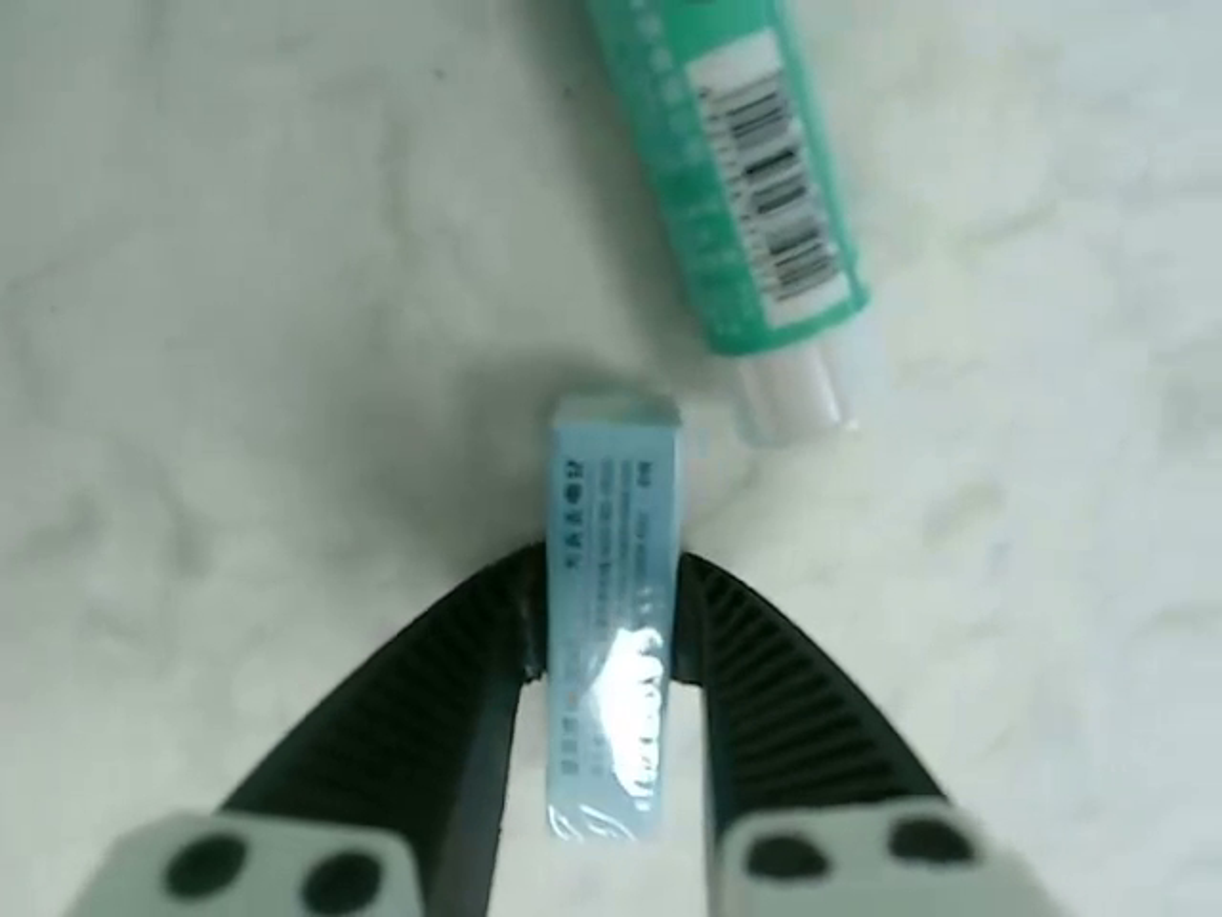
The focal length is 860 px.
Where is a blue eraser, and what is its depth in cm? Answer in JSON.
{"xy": [611, 476], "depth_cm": 11.3}
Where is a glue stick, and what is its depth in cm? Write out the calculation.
Pixel: (736, 172)
Opposite edges: (667, 230), (832, 171)
Span in the image = √((832 - 667)² + (230 - 171)²) = 175 px
Physical span ≈ 2.1 cm
Depth = focal length × physical span / span in the image = 860 × 2.1 / 175 = 10.3 cm
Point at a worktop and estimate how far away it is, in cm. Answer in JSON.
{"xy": [230, 287], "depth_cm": 11.0}
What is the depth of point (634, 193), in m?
0.11
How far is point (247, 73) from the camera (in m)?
0.10
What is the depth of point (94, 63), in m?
0.10
